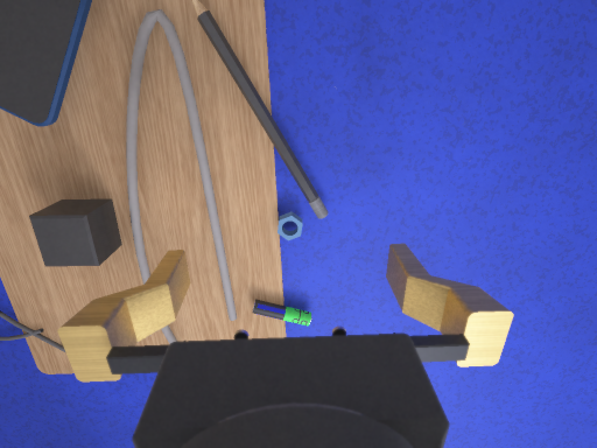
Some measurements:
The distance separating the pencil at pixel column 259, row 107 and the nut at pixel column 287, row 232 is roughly 0.084 m.
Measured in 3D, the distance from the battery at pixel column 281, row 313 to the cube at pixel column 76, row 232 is 0.144 m.
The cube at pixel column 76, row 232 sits 0.209 m from the camera.
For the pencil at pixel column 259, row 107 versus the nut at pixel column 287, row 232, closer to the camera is the pencil.
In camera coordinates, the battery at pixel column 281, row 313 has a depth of 0.260 m.
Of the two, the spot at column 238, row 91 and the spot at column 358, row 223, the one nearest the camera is the spot at column 238, row 91.
